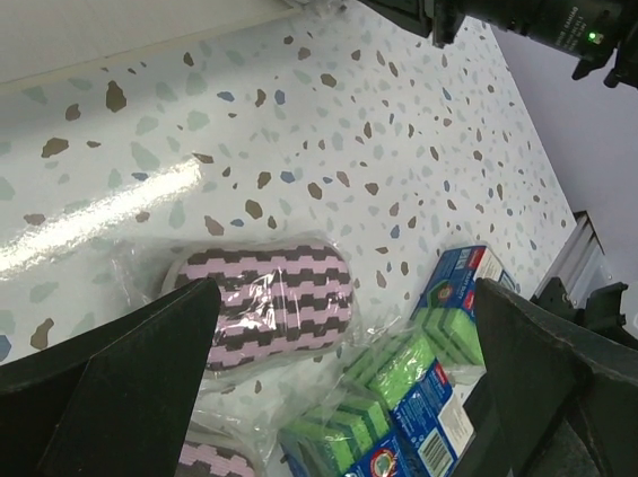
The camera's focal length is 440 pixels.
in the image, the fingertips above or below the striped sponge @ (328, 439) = above
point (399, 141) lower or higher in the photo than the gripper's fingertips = higher
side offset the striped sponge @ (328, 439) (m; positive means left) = +0.02
